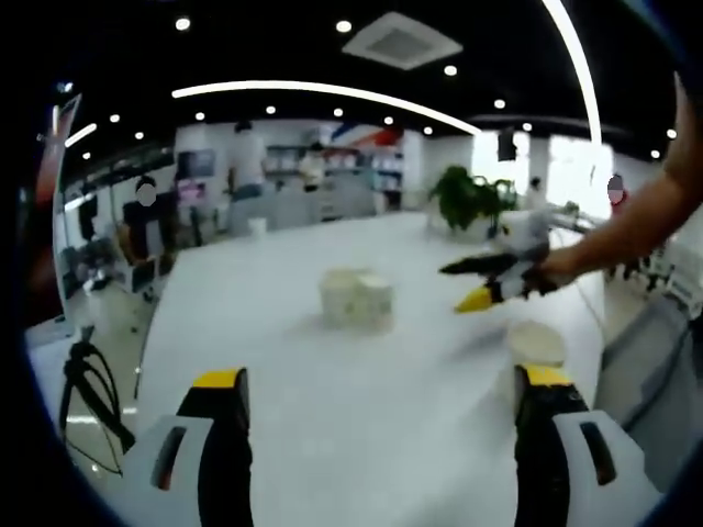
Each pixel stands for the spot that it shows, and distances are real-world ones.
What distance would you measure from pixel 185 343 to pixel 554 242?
1453mm

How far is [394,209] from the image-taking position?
18.545ft

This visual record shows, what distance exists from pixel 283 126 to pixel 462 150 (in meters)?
4.448

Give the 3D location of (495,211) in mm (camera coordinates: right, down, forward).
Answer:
(459, -219, 779)

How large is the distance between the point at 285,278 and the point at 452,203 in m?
0.655

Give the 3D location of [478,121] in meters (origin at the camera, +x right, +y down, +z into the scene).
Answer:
(2.454, -3.487, 4.298)

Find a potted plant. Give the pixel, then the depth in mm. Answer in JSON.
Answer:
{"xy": [472, 198], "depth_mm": 745}

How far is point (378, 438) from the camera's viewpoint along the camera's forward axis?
0.639 feet

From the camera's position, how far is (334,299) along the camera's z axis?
35.7 centimetres

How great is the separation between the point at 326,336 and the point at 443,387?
0.192m

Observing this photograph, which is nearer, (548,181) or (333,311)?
(333,311)

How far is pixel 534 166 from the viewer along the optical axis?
391.9 centimetres

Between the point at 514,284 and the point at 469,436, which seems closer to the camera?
the point at 469,436

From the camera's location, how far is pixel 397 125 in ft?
18.247

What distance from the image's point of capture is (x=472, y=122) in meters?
4.570

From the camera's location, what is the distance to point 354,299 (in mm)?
363

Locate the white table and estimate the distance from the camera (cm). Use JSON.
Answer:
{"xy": [331, 439], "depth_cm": 19.1}

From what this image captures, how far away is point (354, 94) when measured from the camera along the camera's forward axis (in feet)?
10.293

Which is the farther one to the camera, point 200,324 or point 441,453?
point 200,324

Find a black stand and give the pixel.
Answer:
(88, 384)

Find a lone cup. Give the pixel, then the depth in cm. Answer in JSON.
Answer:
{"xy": [535, 343], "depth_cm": 19.1}
